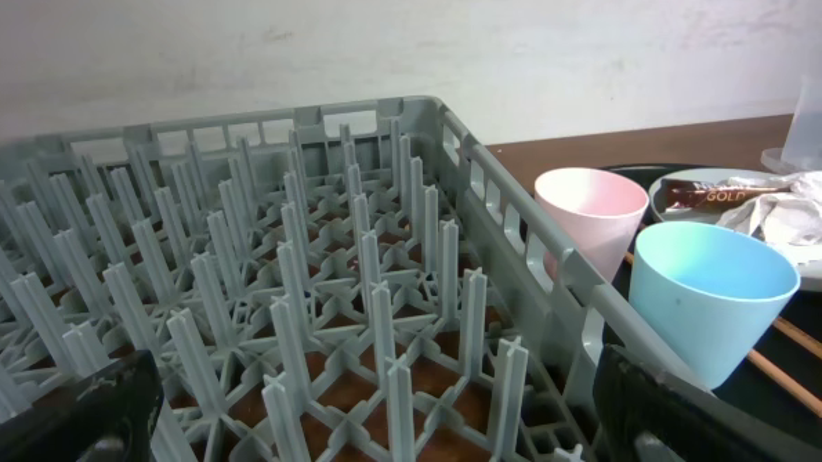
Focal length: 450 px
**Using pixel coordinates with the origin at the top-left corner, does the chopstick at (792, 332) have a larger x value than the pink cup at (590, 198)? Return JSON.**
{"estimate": "yes"}

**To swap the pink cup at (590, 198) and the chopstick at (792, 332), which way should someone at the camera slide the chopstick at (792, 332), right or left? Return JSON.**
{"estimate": "left"}

